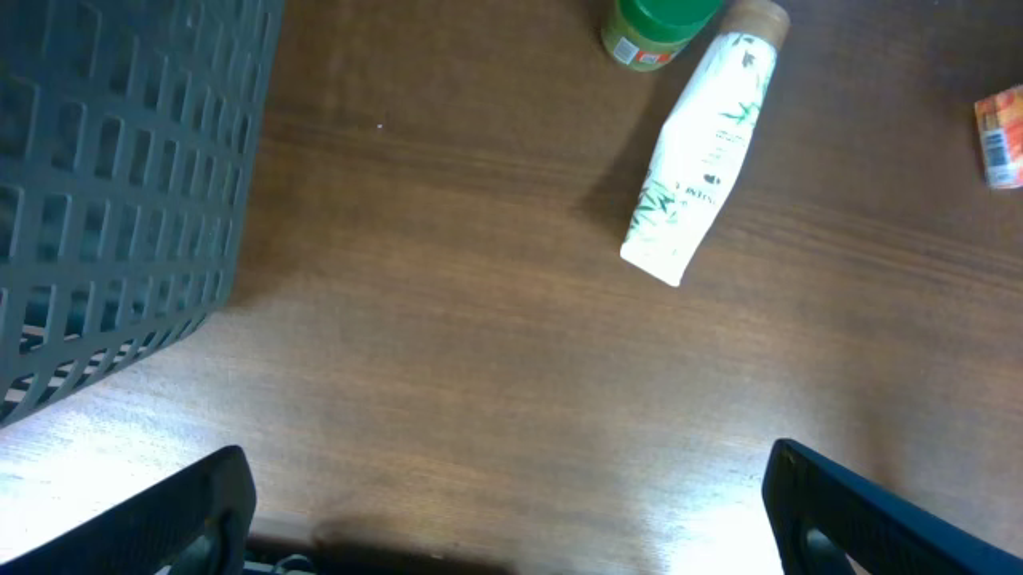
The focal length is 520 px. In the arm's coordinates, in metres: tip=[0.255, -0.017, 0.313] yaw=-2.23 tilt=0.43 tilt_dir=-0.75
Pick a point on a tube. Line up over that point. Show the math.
Tube: at (700, 149)
Spot straight below the gripper: (495, 320)
Gap right in the picture ≈ 0.153 m
Gap up in the picture ≈ 0.134 m
Picture right, in the arm's axes = (cos(yaw), sin(yaw)) = (cos(-2.23), sin(-2.23)) = (-0.612, -0.790)
Picture up, in the arm's axes = (-sin(yaw), cos(yaw)) = (0.790, -0.612)
Move = gap right × picture right + gap up × picture up = 0.153 × (-0.612, -0.790) + 0.134 × (0.790, -0.612) = (0.012, -0.203) m
Goal = tip + move = (0.255, -0.017) + (0.012, -0.203) = (0.267, -0.220) m
Length of the move = √(0.012² + (-0.203)²) = 0.203 m
Lined up to begin with (within 0.02 m)? 0.203 ≥ 0.02, so no
